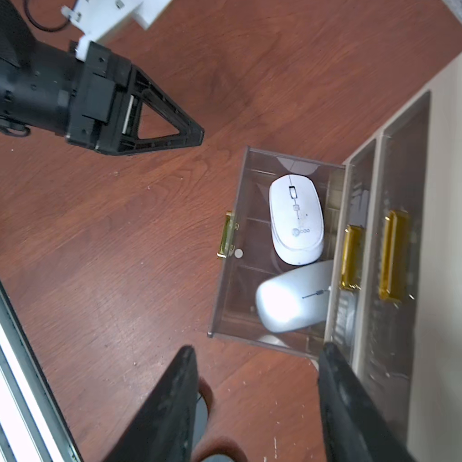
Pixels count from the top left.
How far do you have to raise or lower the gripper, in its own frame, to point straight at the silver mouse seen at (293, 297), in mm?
Down 157 millimetres.

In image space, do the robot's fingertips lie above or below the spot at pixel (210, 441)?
Above.

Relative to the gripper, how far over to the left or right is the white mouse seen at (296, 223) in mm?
Right 32 millimetres.

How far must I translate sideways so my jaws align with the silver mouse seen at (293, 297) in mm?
Right 29 millimetres.

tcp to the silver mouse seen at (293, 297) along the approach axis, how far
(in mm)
188 millimetres.

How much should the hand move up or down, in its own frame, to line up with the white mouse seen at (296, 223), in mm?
Down 96 millimetres.

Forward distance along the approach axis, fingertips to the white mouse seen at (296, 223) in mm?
231 millimetres.

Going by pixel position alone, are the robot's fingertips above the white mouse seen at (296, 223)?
No.

